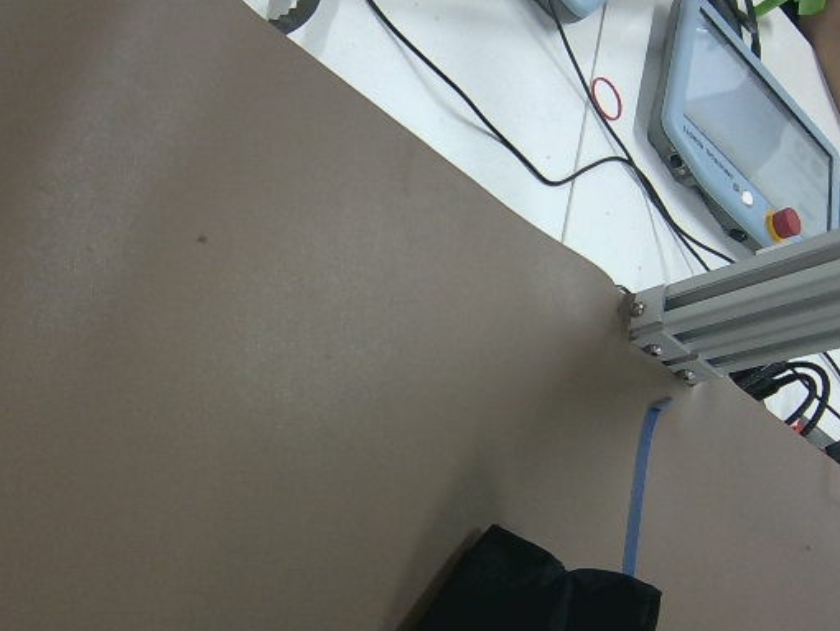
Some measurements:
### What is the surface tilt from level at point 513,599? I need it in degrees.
74

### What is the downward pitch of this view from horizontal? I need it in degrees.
48

